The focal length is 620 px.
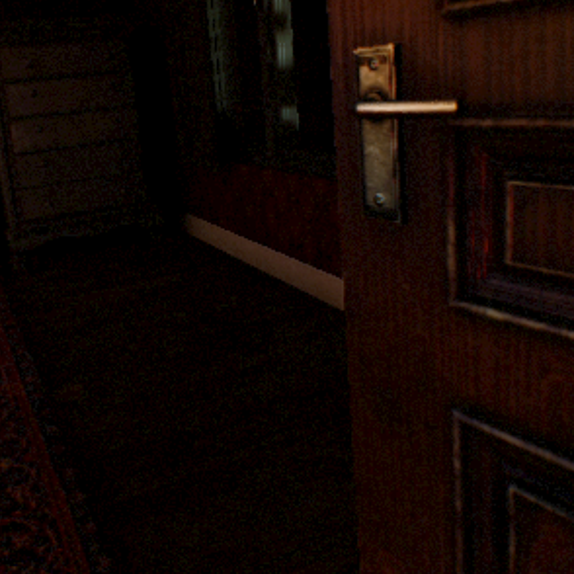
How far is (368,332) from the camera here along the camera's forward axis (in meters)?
0.99

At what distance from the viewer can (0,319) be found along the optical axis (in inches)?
126

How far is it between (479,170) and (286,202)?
266cm

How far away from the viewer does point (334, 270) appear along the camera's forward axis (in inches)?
124

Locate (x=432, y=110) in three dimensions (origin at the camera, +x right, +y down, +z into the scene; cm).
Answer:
(16, -20, 71)

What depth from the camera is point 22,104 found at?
3877 millimetres

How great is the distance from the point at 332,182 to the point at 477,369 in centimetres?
222

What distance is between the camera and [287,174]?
3318 mm

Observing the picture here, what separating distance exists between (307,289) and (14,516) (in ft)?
6.41

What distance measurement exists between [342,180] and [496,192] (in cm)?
24

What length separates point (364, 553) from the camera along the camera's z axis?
115 centimetres

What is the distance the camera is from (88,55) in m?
4.01

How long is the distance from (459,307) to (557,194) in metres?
0.20

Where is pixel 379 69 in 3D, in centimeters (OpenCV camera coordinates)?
(12, -29, 81)

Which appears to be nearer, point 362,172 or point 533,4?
point 533,4

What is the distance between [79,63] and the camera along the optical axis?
13.1 ft

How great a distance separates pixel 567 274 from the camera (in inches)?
28.3

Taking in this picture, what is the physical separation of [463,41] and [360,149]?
0.20 meters

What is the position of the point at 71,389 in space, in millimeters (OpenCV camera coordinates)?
(-881, 394, 2514)
